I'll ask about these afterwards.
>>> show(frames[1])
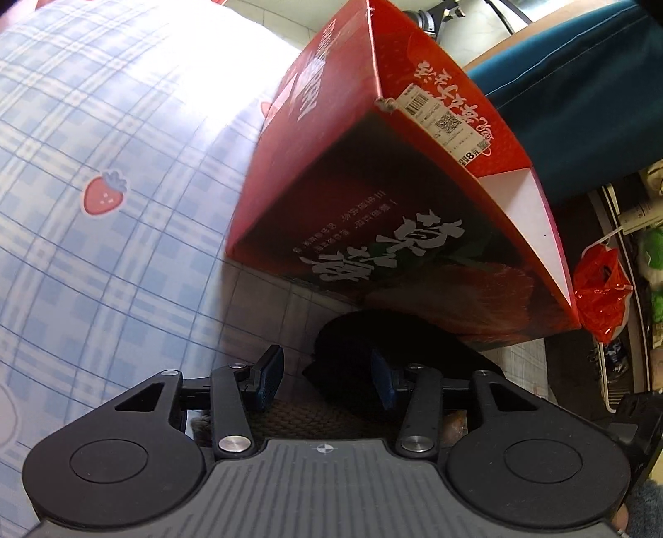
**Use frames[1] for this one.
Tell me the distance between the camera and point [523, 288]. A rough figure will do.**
15 cm

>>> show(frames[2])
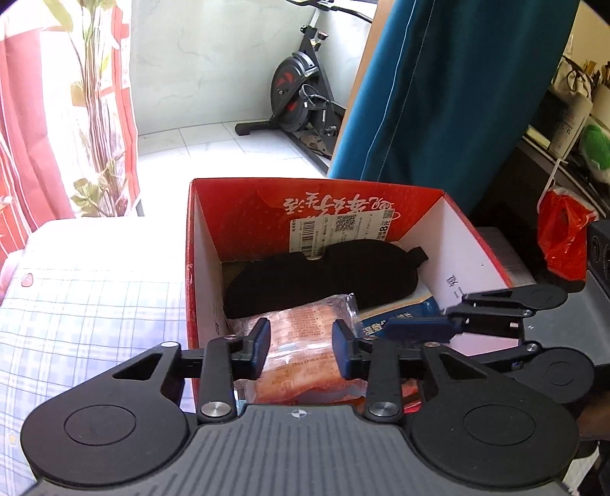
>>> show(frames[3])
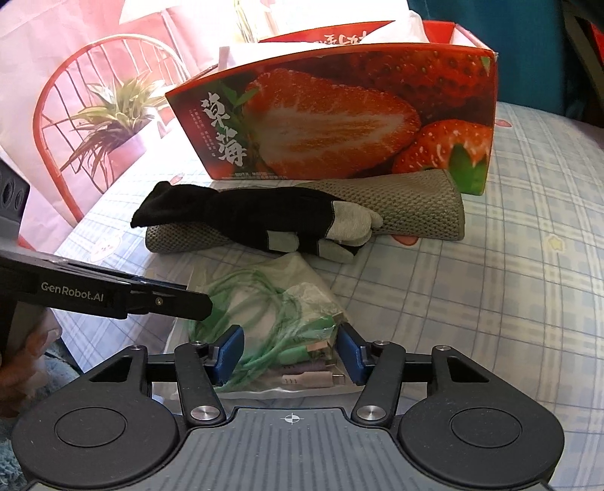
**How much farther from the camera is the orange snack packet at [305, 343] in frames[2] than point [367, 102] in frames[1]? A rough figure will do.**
14 cm

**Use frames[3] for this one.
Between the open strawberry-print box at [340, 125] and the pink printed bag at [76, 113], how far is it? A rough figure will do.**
52 cm

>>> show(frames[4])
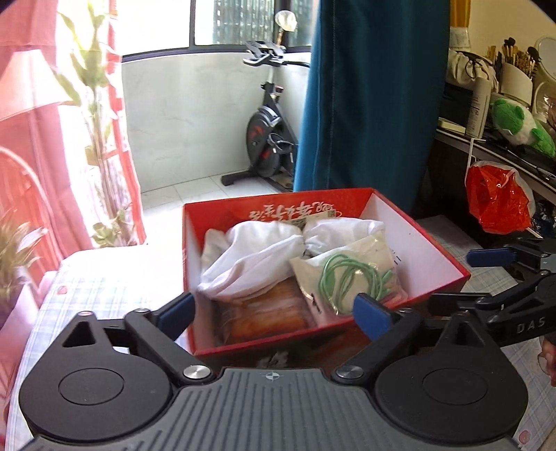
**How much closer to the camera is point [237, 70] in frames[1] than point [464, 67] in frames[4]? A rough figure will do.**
17 cm

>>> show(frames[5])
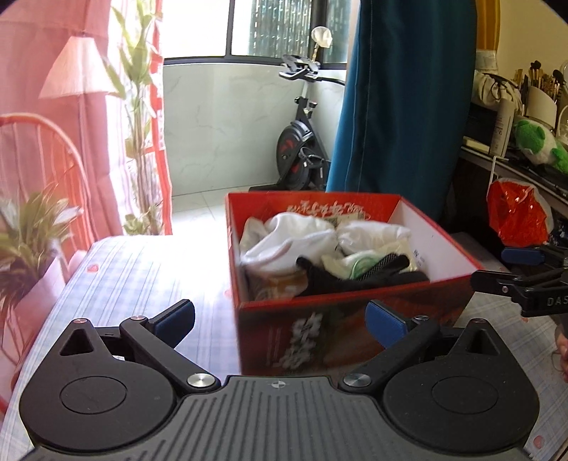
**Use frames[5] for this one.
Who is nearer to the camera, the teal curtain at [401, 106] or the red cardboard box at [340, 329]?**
the red cardboard box

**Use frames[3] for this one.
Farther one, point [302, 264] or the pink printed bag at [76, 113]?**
the pink printed bag at [76, 113]

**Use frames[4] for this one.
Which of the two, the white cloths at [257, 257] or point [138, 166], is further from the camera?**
point [138, 166]

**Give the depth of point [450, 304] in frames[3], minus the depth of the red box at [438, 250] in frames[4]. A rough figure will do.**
-13 cm

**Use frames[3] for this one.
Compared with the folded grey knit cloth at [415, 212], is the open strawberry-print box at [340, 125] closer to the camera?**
nope

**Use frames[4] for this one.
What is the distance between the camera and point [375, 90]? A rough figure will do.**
40 cm

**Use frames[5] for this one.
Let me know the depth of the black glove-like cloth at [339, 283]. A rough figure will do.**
27 cm

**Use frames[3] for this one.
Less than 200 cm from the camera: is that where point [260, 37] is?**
yep

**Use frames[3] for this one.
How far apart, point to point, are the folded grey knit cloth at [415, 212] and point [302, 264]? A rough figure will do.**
9 cm

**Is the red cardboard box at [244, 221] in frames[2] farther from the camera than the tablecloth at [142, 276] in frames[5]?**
nope

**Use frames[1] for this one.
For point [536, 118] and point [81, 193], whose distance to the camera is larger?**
point [536, 118]

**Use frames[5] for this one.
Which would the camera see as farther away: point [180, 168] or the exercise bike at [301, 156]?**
point [180, 168]

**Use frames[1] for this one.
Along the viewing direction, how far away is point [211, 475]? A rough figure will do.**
5 cm

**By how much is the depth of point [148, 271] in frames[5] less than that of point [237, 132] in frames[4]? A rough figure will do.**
151 cm

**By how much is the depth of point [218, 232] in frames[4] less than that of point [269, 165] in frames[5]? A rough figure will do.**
176 cm

